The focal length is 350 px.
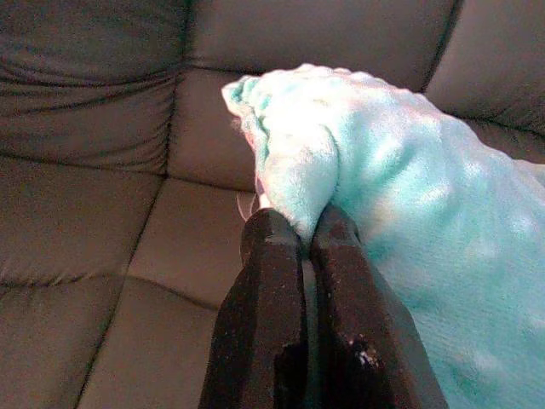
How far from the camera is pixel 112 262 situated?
539 millimetres

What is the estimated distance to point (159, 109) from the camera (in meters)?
0.71

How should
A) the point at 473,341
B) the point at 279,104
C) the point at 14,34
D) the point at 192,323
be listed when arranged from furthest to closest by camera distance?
the point at 14,34
the point at 192,323
the point at 279,104
the point at 473,341

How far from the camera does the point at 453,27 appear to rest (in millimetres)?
706

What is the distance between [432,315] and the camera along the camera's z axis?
9.5 centimetres

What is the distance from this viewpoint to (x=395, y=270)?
0.333ft

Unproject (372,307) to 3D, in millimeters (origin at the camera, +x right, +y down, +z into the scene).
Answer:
(17, 18, 60)

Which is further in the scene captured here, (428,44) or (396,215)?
(428,44)

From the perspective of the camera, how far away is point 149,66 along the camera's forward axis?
2.214 ft

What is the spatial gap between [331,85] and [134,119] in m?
0.65

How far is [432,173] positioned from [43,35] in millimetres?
710

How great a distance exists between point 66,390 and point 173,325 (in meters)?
0.14

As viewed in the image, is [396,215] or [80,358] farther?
[80,358]

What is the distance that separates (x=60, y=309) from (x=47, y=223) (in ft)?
0.54

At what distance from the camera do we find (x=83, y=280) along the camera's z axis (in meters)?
0.50

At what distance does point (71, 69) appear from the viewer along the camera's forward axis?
24.30 inches

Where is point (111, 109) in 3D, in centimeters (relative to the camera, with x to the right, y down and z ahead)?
(-32.4, -19.0, 67.1)

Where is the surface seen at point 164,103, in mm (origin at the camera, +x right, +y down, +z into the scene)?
(-233, -215, 718)

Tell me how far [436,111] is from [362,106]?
4.0 cm

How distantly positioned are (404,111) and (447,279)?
60 millimetres

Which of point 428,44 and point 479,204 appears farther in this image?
point 428,44

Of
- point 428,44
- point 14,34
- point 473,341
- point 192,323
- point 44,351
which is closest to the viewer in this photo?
point 473,341

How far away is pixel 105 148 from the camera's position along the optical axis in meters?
0.68
